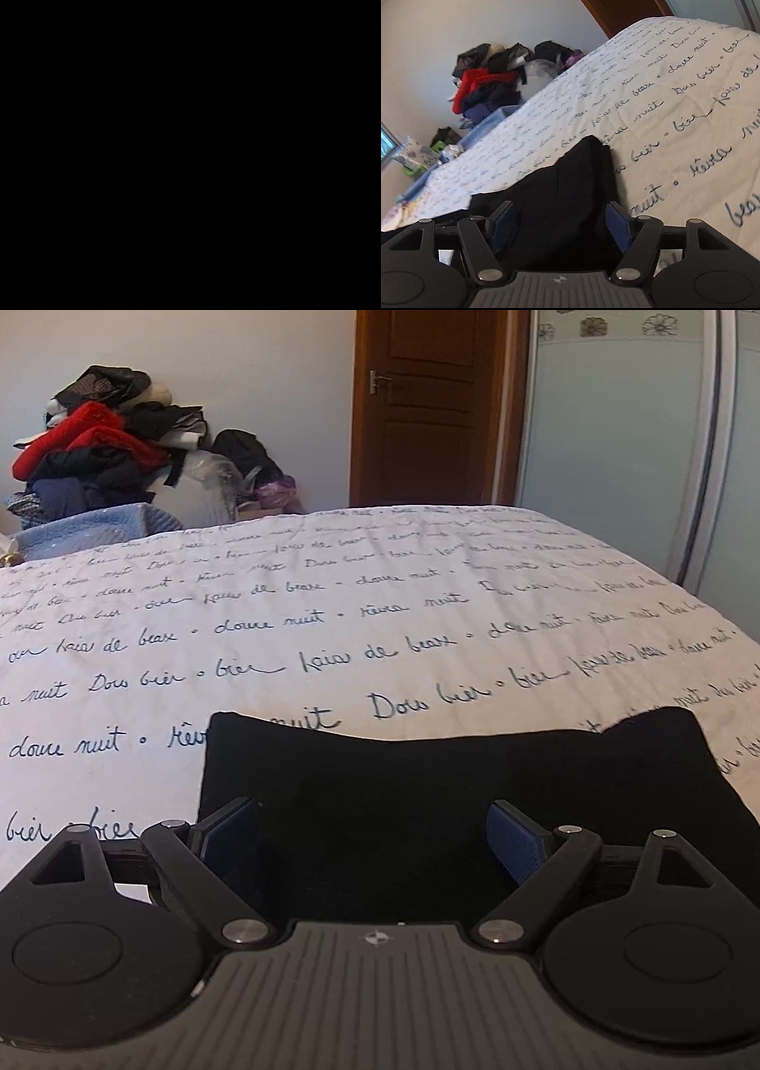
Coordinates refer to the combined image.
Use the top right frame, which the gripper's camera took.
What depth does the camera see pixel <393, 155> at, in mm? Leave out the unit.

2109

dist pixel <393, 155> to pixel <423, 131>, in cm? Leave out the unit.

67.5

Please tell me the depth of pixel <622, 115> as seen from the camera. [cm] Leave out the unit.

32.9

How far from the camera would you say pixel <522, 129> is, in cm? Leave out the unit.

62.4

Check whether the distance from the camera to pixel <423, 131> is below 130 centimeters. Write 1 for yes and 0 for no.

0

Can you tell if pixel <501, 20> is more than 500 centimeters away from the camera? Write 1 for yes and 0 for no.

0

